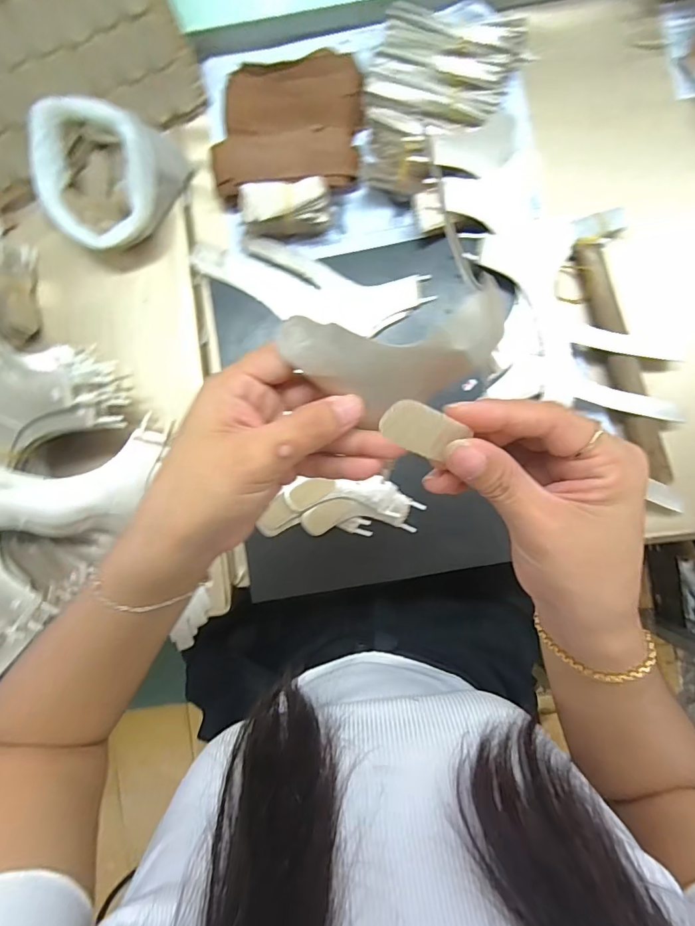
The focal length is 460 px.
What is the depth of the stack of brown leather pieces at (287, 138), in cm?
43.9
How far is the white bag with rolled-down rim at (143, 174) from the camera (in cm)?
42.7
